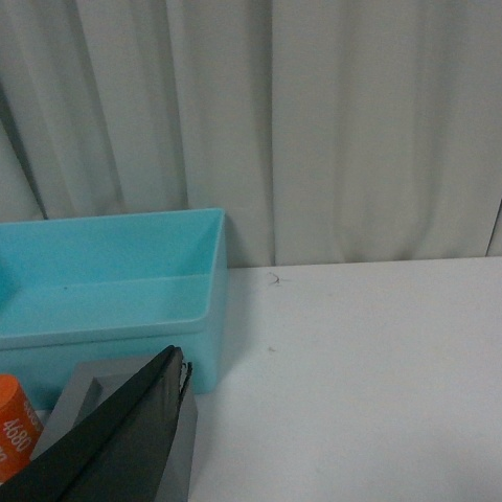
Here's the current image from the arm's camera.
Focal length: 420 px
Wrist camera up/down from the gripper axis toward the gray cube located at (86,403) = down
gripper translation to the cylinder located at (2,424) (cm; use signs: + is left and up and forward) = +24, -20, +13
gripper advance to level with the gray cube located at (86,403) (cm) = 14
